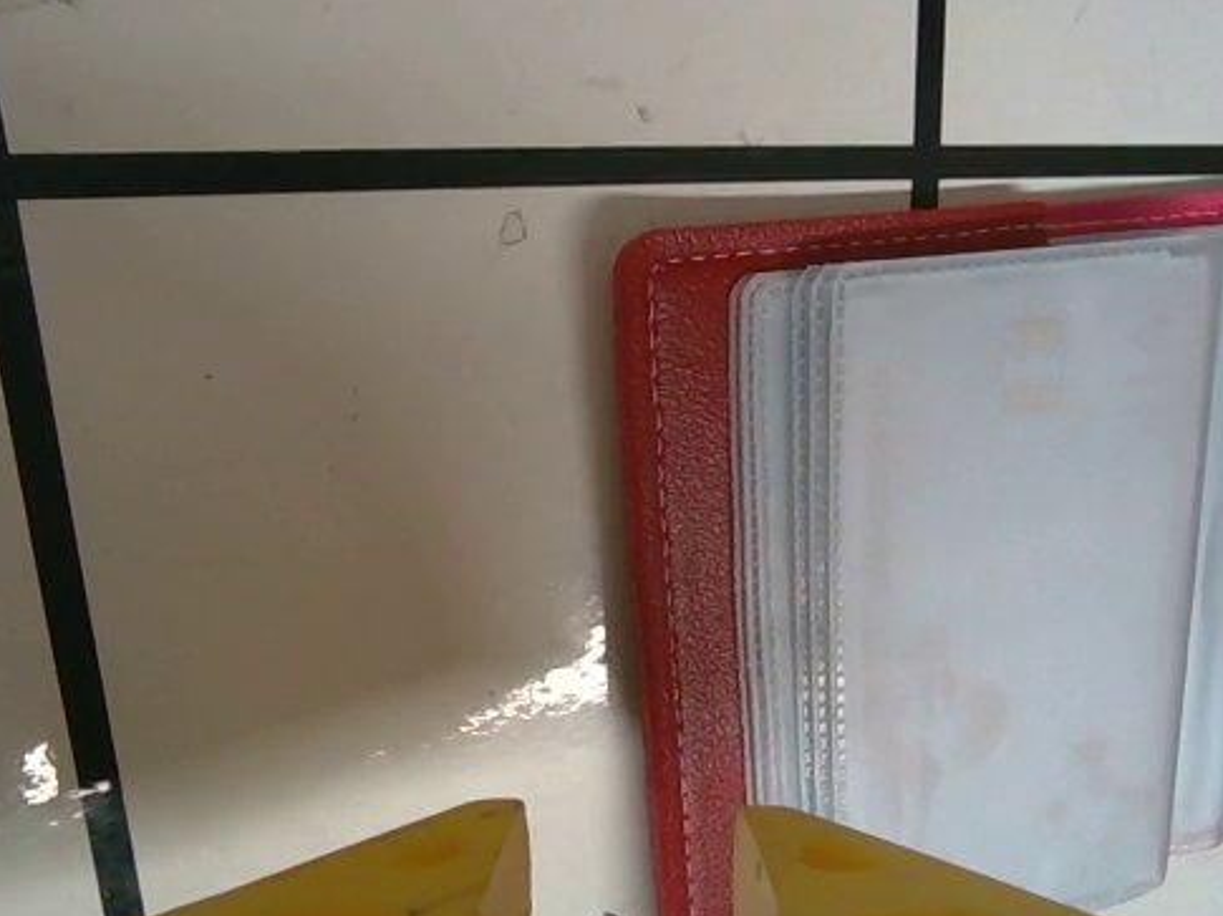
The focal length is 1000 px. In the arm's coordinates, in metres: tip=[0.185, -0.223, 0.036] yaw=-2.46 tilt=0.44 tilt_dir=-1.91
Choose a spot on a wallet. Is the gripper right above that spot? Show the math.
Wallet: at (672, 637)
Going straight down, the gripper lands at: (541, 722)
Error right in the picture ≈ 0.015 m
Error up in the picture ≈ 0.010 m
Picture right, in the arm's axes = (cos(yaw), sin(yaw)) = (cos(-2.46), sin(-2.46)) = (-0.777, -0.630)
Picture up, in the arm's axes = (-sin(yaw), cos(yaw)) = (0.630, -0.777)
Move = error right · picture right + error up · picture up = 0.015 · (-0.777, -0.630) + 0.010 · (0.630, -0.777) = (-0.005, -0.017) m
Target = tip + move = (0.185, -0.223) + (-0.005, -0.017) = (0.180, -0.240) m
Length of the move = √((-0.005)² + (-0.017)²) = 0.018 m
Lined up (within 0.02 m)? 0.018 < 0.02, so yes
